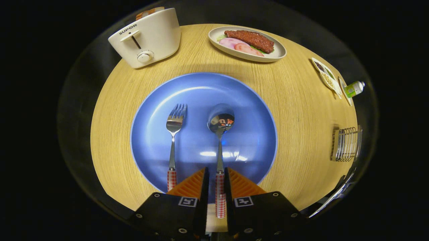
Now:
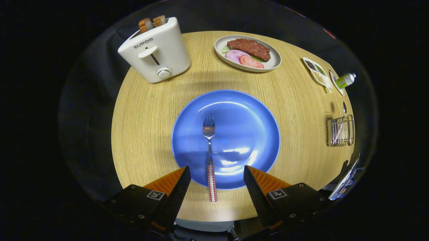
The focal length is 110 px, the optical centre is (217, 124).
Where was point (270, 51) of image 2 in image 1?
[275, 44]
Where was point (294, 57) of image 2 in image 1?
[301, 56]
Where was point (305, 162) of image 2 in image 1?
[302, 179]
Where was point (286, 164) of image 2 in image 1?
[279, 181]
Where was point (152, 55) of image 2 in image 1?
[134, 39]
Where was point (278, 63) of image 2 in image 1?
[282, 55]
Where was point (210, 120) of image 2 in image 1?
[181, 109]
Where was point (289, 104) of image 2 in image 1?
[292, 103]
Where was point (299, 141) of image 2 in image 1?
[301, 153]
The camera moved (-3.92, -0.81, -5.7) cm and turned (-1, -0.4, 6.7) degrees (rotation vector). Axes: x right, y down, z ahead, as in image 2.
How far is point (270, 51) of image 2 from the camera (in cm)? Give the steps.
Match in image 1: (275, 44)
Lens distortion: too large to triangulate
Estimated depth ≈ 24.7 cm
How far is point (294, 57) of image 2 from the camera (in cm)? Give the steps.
Match in image 1: (301, 56)
Lens distortion: too large to triangulate
Estimated depth ≈ 26.1 cm
